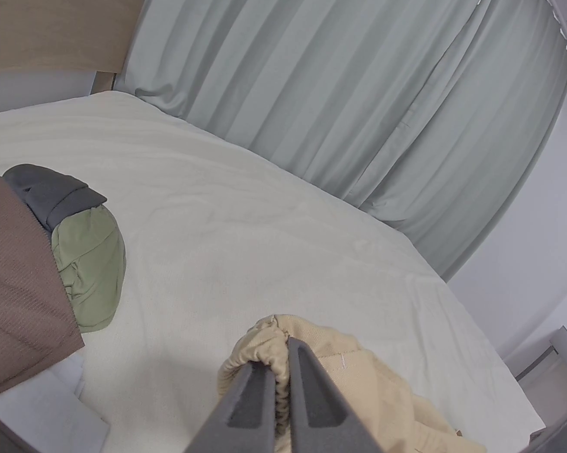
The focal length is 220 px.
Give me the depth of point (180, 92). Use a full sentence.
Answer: Point (180, 92) appears at a camera distance of 91.2 cm.
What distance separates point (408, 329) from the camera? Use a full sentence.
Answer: In this image, the depth of point (408, 329) is roughly 46.1 cm.
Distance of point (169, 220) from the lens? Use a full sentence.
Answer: Measured from the camera, point (169, 220) is 35.1 cm away.
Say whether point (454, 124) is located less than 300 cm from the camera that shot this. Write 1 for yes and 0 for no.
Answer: 1
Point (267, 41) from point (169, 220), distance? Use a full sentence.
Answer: The distance separating point (267, 41) and point (169, 220) is roughly 96.5 cm.
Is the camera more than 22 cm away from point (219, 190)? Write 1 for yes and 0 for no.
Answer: 1
